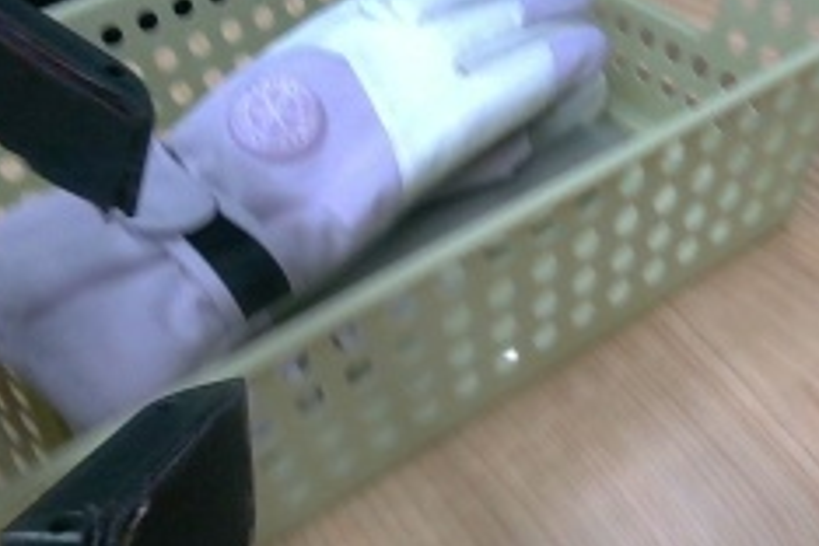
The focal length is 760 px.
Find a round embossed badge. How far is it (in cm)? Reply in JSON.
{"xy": [274, 113], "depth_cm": 24.4}
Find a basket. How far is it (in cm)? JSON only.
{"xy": [516, 271], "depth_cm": 20.5}
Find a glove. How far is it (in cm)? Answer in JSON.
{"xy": [414, 89], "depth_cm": 24.8}
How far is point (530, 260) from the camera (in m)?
0.206
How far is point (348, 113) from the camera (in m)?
0.246
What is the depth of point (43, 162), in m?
0.138
